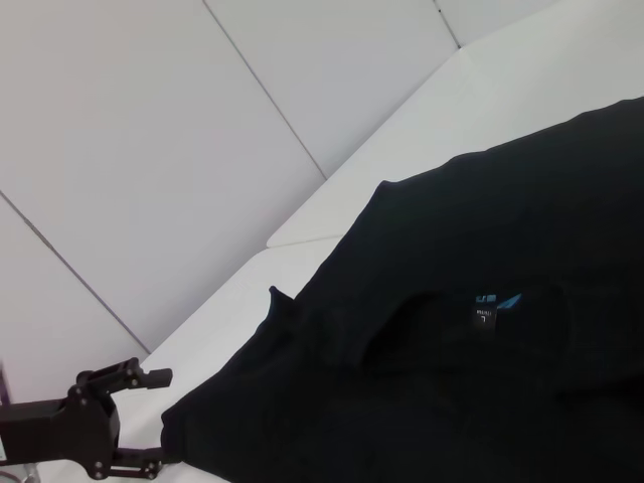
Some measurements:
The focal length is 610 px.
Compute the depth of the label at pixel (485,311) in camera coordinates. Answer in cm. 41.9 cm
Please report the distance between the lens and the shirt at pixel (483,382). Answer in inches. 14.3 in
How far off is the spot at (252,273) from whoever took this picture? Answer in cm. 82.9 cm
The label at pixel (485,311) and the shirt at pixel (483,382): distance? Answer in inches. 2.7 in
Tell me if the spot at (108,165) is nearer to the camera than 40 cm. no
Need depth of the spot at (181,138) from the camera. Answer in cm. 88.9 cm
